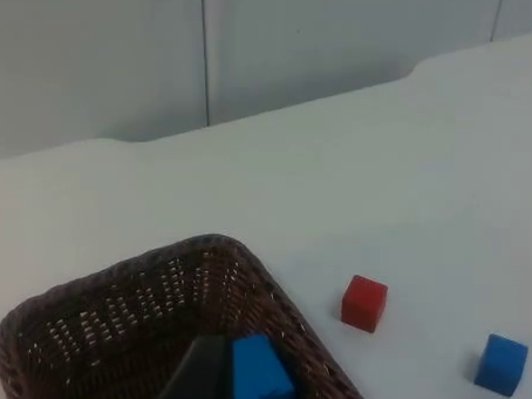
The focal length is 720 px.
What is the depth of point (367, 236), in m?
0.663
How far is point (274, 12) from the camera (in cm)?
77.8
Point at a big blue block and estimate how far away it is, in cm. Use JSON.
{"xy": [263, 387], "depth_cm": 45.8}
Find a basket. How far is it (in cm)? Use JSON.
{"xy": [88, 350], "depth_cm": 53.1}
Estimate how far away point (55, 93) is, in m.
0.726
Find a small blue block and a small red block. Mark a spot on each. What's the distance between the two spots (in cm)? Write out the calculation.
Small blue block: at (504, 356), depth ≈ 52.3 cm
Small red block: at (363, 299), depth ≈ 56.3 cm
Difference across the image ≈ 10.0 cm
Depth difference = 56.3 - 52.3 = 4.0 cm
Straight-line distance = √(difference across the image² + depth difference²) = √(10.0² + 4.0²) = 10.8 cm
